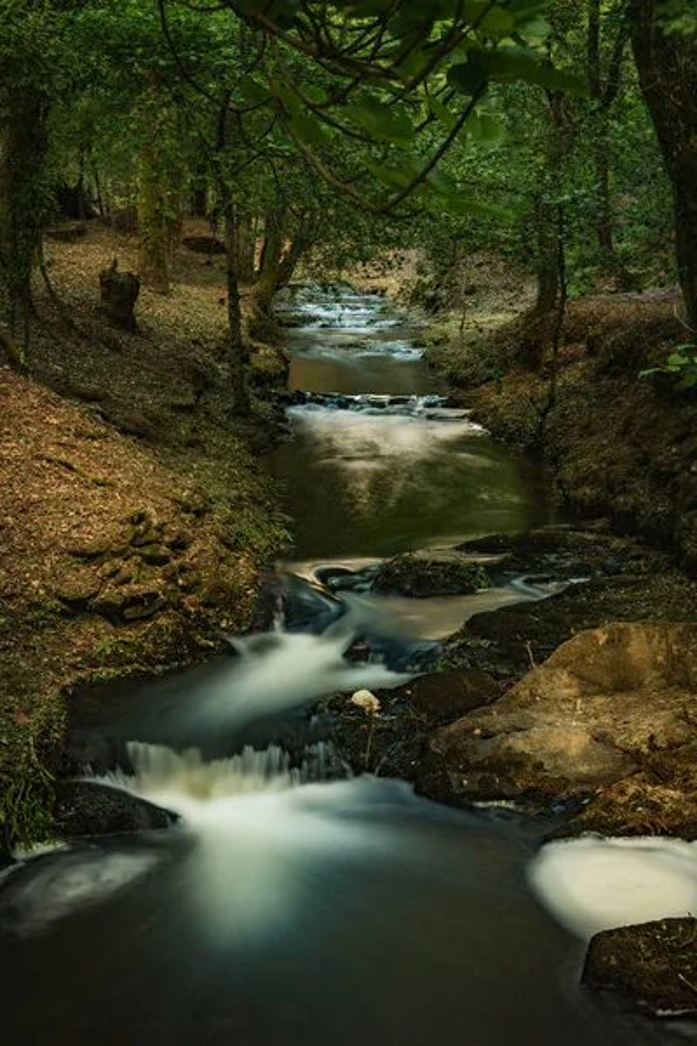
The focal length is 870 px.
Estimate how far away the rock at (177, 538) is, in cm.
896.9
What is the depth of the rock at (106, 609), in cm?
785.9
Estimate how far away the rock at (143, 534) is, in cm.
864.1
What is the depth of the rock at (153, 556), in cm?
853.1
